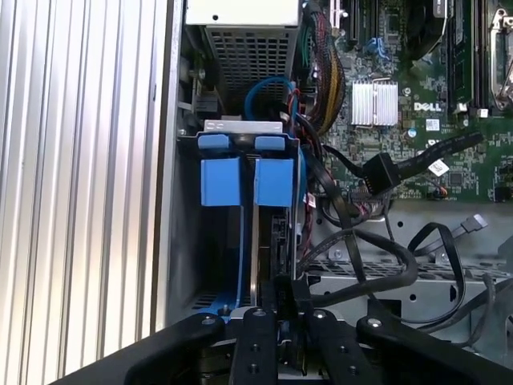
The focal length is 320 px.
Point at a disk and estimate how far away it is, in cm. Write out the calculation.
Location: (274, 183)
Opposite edges: (273, 205), (274, 158)
Size in the image = √((274 - 273)² + (205 - 158)²) = 47 px
Physical size ≈ 2.6 cm
Distance = focal length × physical size / size in the image = 320 × 2.6 / 47 = 17.7 cm
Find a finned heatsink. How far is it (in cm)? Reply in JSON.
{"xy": [375, 103], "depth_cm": 30.3}
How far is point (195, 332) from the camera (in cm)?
9.7
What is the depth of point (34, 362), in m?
0.329
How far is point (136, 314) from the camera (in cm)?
32.9
